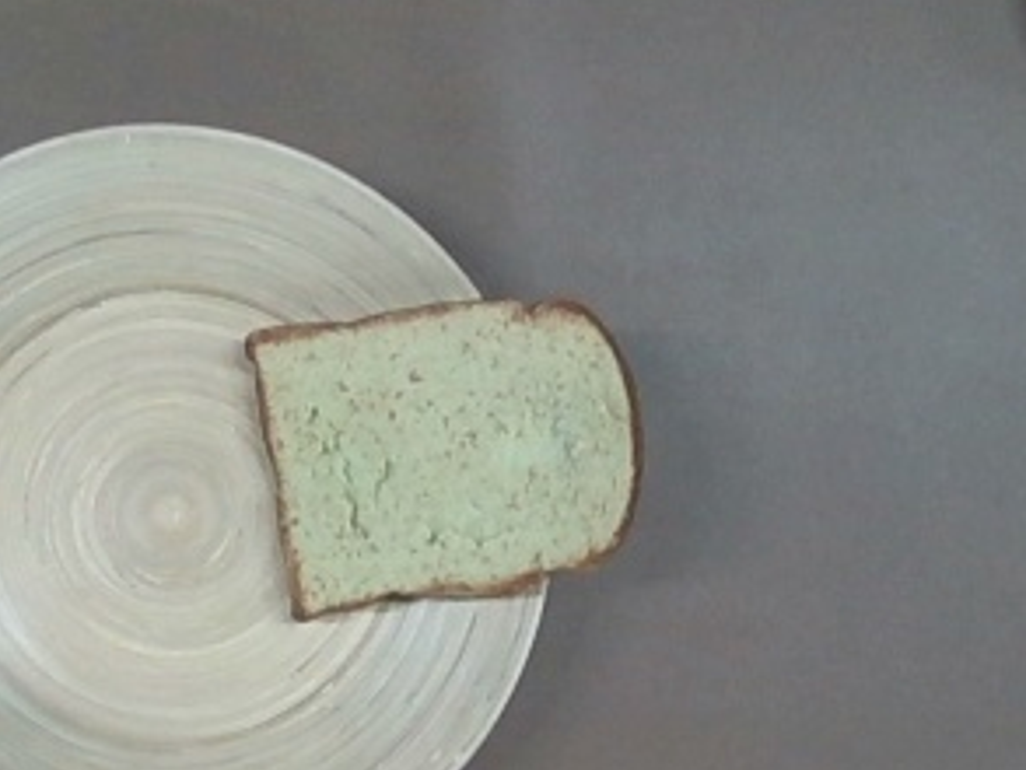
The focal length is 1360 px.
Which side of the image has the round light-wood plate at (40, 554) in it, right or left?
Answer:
left
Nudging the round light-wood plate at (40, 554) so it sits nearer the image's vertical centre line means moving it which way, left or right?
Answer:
right
